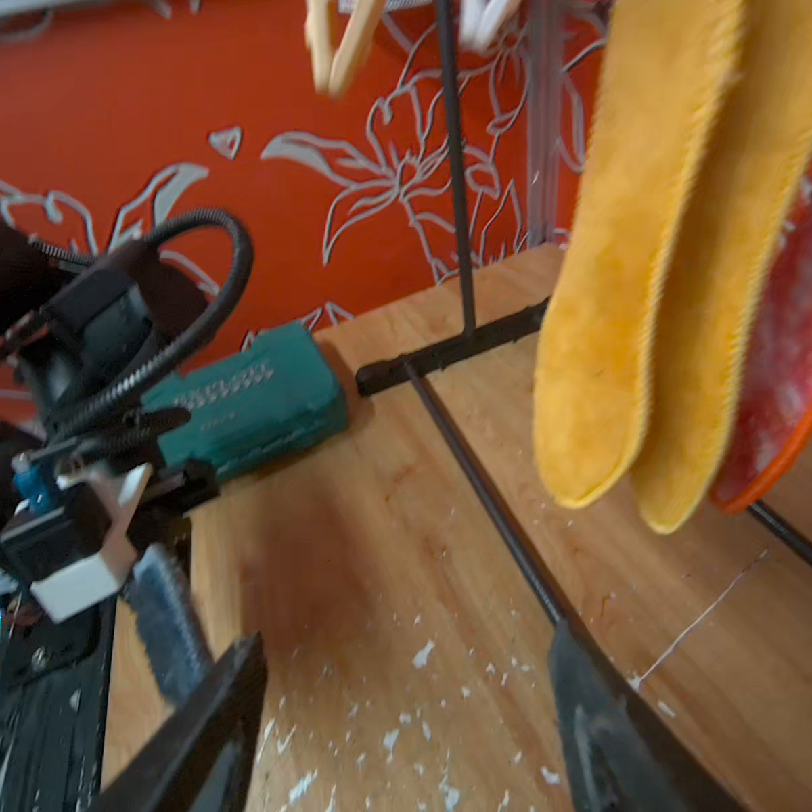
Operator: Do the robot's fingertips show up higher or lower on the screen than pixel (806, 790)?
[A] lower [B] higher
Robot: B
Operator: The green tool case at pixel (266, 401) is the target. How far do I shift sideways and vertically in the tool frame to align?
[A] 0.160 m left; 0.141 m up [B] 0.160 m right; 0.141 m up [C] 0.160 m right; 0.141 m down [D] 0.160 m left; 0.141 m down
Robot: D
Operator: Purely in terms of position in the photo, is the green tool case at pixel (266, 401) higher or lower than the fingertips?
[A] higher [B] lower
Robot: A
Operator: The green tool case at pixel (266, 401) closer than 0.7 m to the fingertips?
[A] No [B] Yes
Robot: B
